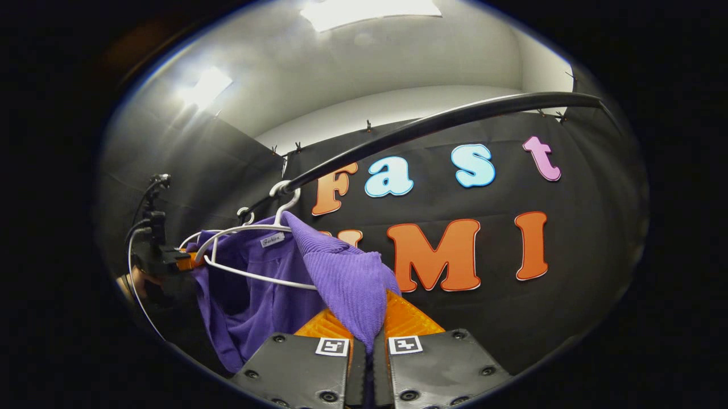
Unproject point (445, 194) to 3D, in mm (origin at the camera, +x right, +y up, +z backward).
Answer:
(325, 65, -691)

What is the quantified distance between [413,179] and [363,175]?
0.859 ft

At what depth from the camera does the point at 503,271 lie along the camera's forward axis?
490 millimetres

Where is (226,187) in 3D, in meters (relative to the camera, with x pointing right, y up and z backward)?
(-0.820, 0.140, -0.840)

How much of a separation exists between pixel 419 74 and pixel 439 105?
1.821 ft

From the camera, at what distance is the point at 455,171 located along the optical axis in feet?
2.310

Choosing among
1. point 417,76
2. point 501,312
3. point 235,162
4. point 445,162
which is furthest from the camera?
point 417,76

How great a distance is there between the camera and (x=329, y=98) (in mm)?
1700

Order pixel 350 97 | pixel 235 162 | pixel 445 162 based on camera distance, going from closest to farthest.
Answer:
pixel 445 162, pixel 235 162, pixel 350 97

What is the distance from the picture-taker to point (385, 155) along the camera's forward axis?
90.1 centimetres

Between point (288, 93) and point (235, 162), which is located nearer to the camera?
point (235, 162)

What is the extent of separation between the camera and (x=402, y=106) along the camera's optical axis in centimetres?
141.1

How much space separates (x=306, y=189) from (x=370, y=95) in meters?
1.505

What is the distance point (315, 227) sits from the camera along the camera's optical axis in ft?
3.029

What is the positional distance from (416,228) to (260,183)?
101.6 cm

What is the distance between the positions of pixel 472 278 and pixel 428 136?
0.772m

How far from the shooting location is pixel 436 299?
56.9cm

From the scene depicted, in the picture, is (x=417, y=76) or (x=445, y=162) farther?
(x=417, y=76)

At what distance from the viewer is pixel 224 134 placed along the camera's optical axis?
2.740 ft

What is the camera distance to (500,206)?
57.0 centimetres

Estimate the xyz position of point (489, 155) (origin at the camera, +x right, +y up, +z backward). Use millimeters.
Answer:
(556, 272, -652)

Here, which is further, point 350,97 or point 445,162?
point 350,97

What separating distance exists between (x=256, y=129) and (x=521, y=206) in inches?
115.61
